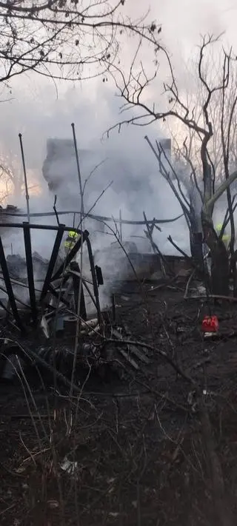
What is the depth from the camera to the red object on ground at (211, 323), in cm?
556.2
